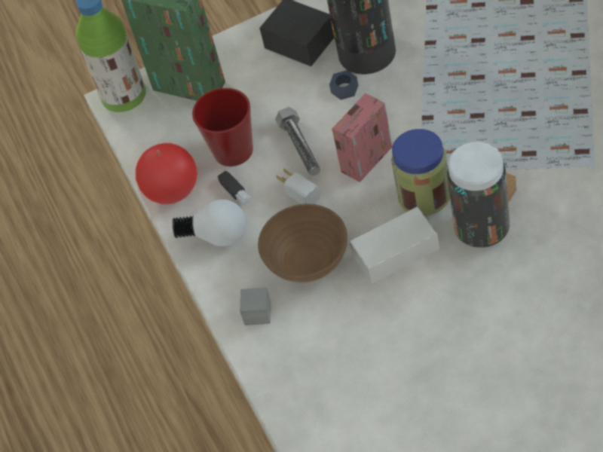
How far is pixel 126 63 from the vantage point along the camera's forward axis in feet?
6.472

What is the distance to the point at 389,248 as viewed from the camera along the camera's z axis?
1797 mm

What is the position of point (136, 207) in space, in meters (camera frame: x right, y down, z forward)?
(-0.307, -0.034, 2.899)

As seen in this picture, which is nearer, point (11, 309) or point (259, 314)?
point (259, 314)

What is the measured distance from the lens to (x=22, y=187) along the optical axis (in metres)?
2.970

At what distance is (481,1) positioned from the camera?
2.047 metres

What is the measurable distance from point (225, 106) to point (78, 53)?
128.8cm

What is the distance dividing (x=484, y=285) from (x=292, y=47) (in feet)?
1.439

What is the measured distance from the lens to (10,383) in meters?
2.711

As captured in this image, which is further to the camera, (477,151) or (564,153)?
(564,153)

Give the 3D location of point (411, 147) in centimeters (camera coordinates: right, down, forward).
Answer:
(12.7, -9.1, 179.7)

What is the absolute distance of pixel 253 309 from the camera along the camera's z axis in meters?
1.777

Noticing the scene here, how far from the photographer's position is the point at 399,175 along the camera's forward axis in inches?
70.92

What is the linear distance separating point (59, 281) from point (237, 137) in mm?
1019

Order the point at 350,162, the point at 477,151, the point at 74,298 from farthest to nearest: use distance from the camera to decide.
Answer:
the point at 74,298 > the point at 350,162 > the point at 477,151

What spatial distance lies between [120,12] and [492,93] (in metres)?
1.426

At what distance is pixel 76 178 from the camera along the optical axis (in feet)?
9.721
